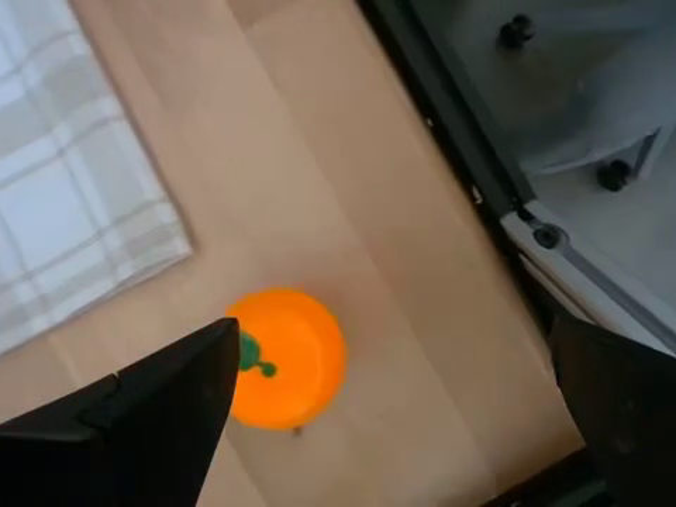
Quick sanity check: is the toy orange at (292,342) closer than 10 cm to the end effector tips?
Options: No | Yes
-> Yes
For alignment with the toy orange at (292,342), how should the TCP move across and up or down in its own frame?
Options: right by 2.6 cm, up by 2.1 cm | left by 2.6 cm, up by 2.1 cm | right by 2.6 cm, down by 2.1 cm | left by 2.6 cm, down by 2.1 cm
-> left by 2.6 cm, down by 2.1 cm
